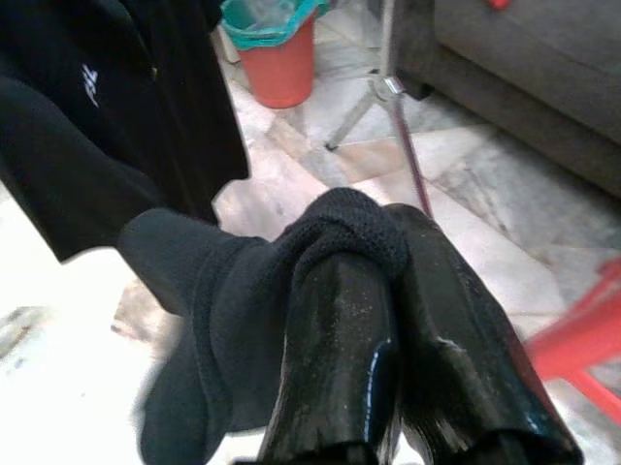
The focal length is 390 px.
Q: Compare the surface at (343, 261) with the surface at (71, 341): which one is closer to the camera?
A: surface at (343, 261)
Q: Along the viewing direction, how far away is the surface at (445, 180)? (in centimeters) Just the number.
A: 93.8
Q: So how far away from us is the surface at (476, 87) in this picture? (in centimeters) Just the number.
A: 87.9
